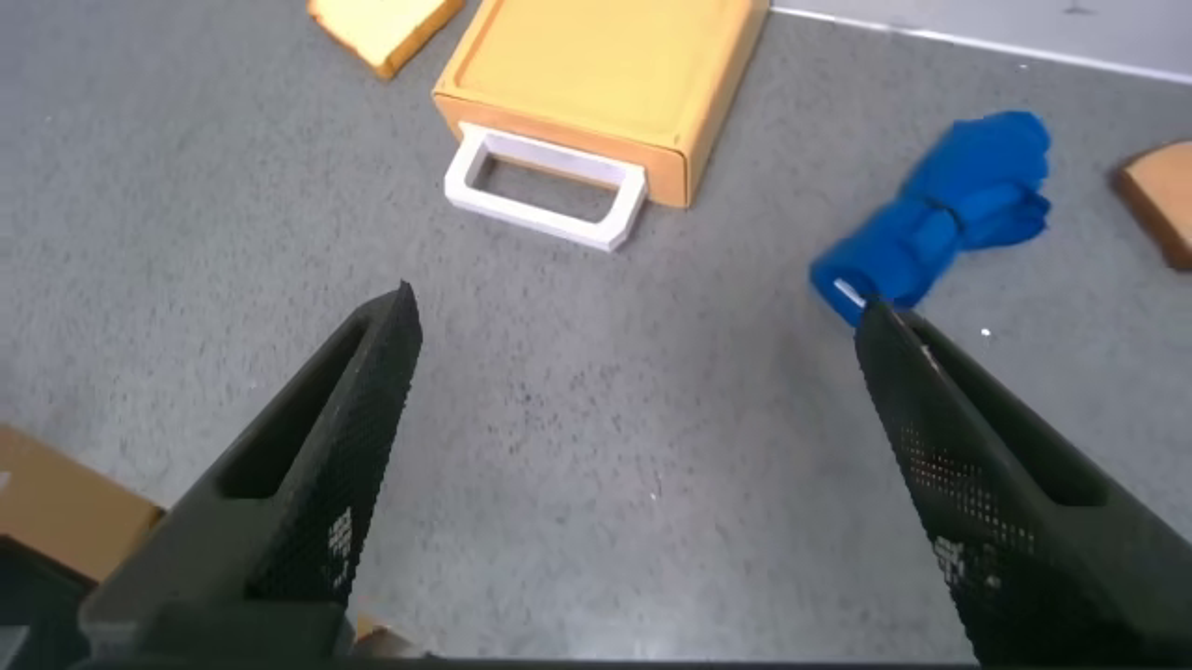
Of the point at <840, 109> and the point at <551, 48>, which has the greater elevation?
The point at <551, 48>
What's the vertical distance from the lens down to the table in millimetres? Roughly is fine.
413 mm
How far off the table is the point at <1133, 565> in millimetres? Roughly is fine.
332 mm
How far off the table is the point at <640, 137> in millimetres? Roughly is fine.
81 mm
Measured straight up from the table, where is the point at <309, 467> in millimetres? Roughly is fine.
339 mm
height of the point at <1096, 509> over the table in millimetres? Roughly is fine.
326 mm
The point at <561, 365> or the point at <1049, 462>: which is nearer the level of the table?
The point at <561, 365>
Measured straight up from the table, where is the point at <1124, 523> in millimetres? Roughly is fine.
328 mm
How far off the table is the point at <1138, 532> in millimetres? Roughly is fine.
328 mm
